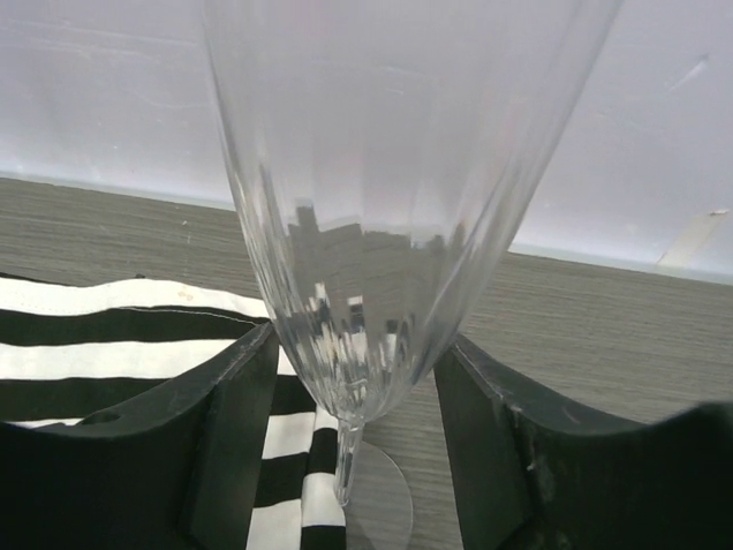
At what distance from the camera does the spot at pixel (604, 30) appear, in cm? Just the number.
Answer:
24.2
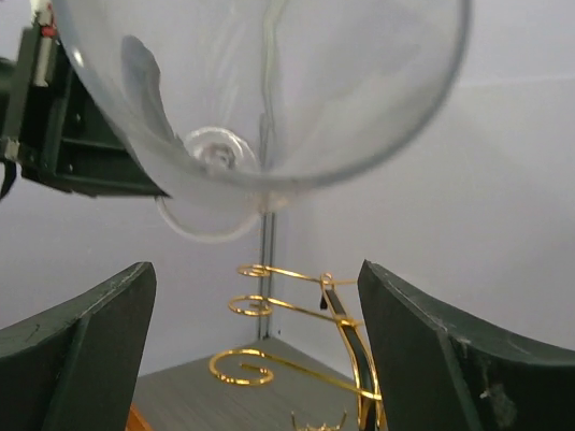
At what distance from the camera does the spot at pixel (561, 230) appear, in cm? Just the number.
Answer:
62.0
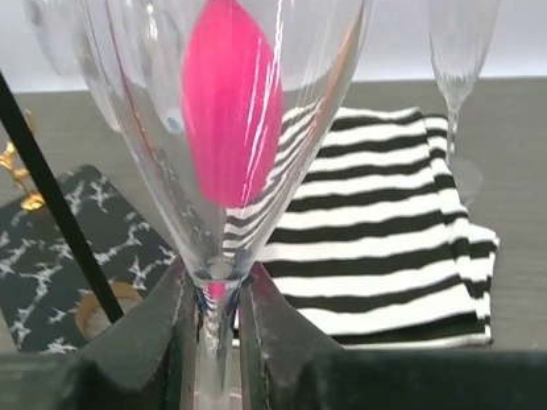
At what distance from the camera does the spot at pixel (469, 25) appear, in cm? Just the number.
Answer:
38.1
